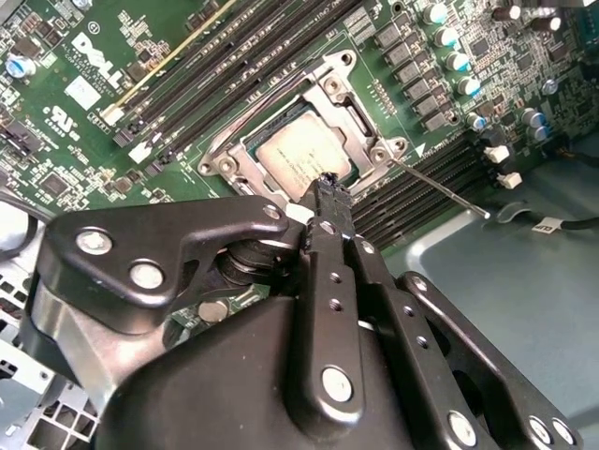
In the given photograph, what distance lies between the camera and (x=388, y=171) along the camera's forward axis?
0.217m

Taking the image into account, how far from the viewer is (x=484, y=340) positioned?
10.4 centimetres

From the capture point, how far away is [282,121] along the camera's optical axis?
0.641 feet

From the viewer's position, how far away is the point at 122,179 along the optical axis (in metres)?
0.206

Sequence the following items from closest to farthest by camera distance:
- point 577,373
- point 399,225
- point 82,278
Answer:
1. point 82,278
2. point 577,373
3. point 399,225

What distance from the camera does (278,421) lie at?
2.36 inches

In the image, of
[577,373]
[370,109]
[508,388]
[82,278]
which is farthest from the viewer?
[370,109]

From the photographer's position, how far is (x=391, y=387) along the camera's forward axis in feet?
0.253

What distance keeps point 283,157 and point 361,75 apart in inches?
2.30

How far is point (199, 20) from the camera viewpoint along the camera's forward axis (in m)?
0.171

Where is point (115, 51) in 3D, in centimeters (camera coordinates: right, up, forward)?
(-8.7, 8.2, 17.5)

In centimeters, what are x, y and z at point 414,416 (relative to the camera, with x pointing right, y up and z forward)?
(2.2, -3.7, 7.0)

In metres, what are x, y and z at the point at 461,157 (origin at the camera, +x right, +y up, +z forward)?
(0.094, 0.038, 0.211)

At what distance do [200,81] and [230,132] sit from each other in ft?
0.096

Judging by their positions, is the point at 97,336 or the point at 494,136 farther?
the point at 494,136

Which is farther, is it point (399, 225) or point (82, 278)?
point (399, 225)

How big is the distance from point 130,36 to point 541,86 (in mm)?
212

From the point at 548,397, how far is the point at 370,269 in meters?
0.094

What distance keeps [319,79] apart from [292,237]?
0.103 meters

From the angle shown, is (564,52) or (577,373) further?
(564,52)

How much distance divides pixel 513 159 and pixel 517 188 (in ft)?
0.073

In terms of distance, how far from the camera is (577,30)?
0.183 m

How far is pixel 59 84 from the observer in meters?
0.181
